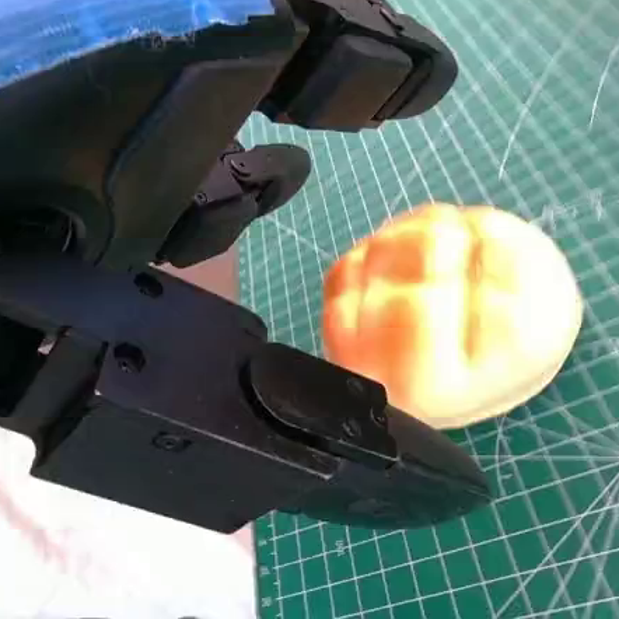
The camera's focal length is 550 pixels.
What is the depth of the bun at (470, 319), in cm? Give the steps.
Real span ≈ 6.9 cm
Edge pixels: (358, 239), (552, 377)
Apparent span = √((552 − 358)² + (377 − 239)²) = 238 px
Distance = focal length × real span ÷ apparent span = 550 × 6.9 ÷ 238 = 15.9 cm
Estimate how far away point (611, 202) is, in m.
0.18
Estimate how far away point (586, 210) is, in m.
0.18
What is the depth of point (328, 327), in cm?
16.9
